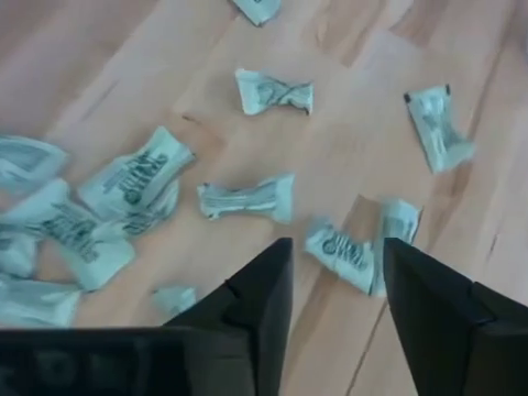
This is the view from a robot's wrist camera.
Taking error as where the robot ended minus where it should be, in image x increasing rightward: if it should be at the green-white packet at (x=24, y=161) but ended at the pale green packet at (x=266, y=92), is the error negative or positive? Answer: Positive
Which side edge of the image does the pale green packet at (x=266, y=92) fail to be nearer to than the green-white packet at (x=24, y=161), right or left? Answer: Left
